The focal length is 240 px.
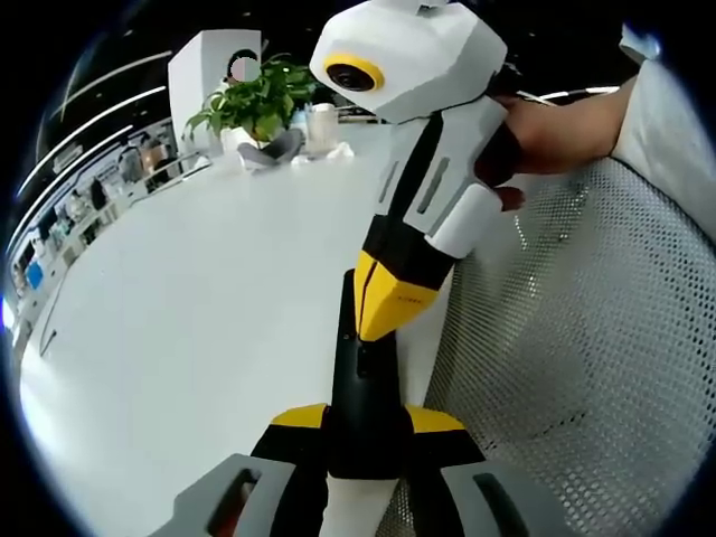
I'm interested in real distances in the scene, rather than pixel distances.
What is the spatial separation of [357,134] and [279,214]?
29.15 inches

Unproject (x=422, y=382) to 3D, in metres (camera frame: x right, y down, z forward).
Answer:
(0.032, 0.059, 0.138)

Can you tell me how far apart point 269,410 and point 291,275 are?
0.406 feet

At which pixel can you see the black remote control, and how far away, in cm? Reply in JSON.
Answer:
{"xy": [364, 386], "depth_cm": 11.7}

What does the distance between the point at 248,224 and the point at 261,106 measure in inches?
16.07

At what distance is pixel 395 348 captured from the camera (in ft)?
0.483

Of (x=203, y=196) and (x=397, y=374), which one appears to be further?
(x=203, y=196)

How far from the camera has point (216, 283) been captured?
0.672ft

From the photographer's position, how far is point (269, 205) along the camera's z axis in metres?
0.329

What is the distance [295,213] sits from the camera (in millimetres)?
301

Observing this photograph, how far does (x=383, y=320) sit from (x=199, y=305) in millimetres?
183

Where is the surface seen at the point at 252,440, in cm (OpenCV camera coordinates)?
(-7.2, 9.2, 10.8)

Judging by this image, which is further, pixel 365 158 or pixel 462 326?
pixel 365 158

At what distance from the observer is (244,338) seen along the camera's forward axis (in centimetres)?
16.1

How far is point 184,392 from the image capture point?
122 mm

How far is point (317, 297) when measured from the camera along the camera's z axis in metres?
0.192

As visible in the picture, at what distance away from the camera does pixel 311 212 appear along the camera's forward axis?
0.993ft

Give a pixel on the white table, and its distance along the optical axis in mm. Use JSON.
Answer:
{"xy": [212, 301], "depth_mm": 188}

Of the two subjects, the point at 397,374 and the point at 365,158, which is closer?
the point at 397,374
